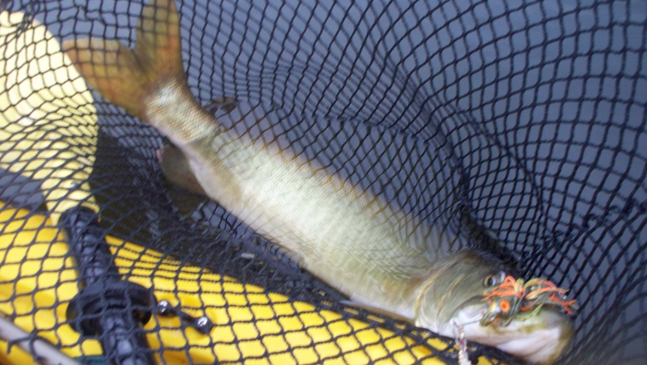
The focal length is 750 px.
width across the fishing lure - 50 mm.
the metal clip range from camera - 870 mm.
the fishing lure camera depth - 899 mm.
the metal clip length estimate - 70 mm.
